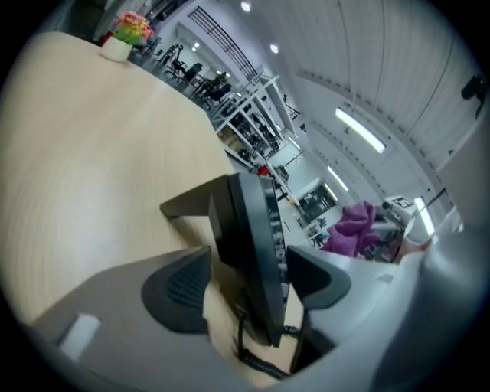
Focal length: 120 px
The spot at (220, 88) sits 3.2 metres from the camera.
The spot at (306, 106) sits 2.7 metres from the camera.
The spot at (337, 130) sits 2.4 metres from the camera.
The spot at (208, 97) sits 3.4 metres from the camera.
The spot at (340, 134) sits 2.4 metres from the camera.
The spot at (197, 117) sits 0.4 metres from the camera.
